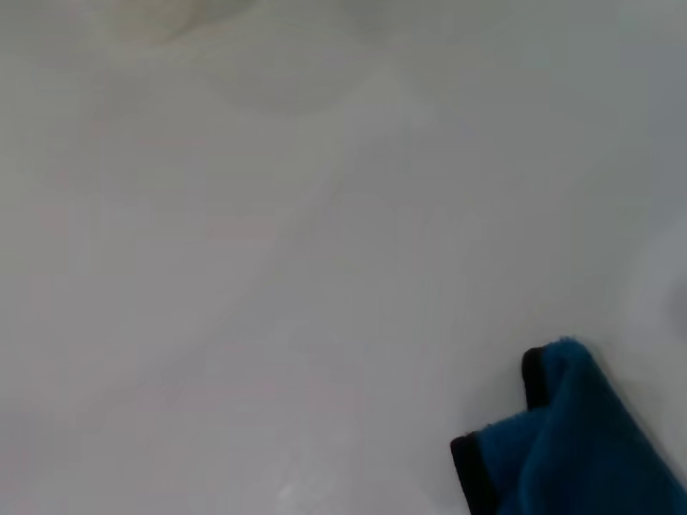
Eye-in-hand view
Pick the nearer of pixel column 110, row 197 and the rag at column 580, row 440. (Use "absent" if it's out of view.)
The rag at column 580, row 440

